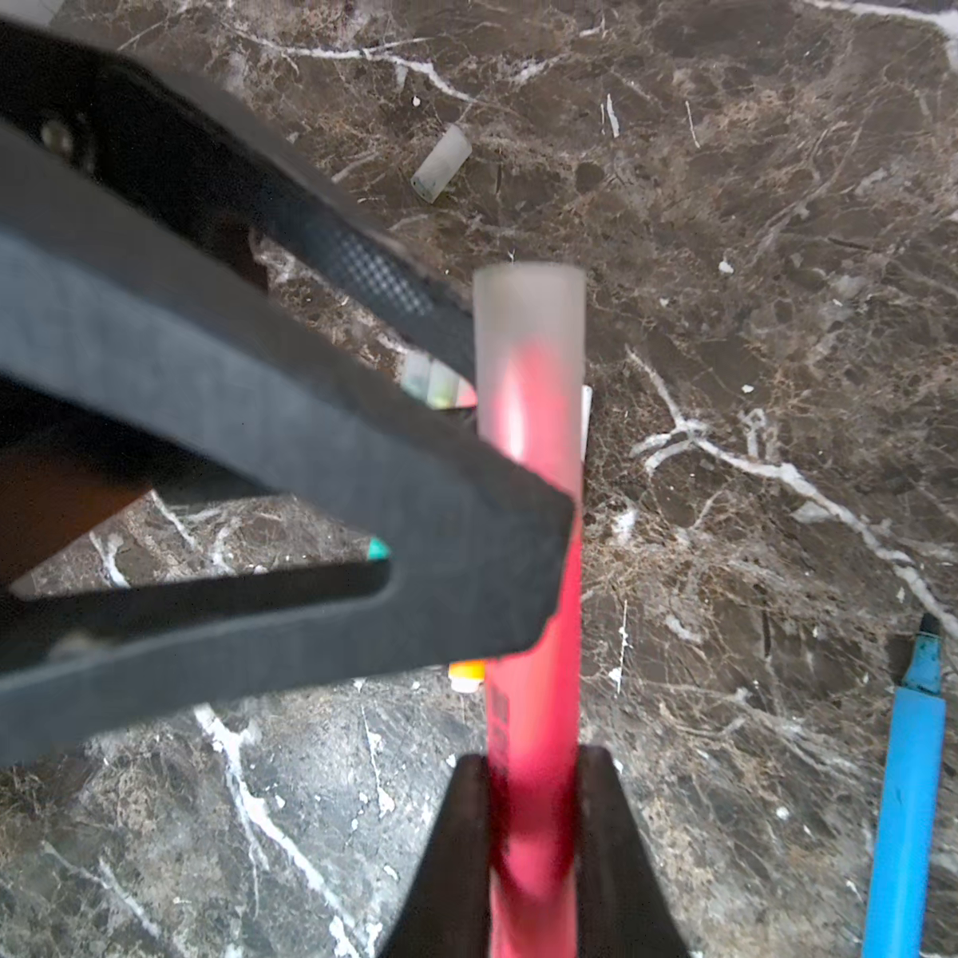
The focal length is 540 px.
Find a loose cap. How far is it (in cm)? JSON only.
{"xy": [442, 163], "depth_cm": 28.9}
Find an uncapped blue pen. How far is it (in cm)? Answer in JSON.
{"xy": [904, 787], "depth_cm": 18.0}
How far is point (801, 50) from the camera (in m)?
0.265
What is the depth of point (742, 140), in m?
0.261
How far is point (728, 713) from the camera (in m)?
0.208
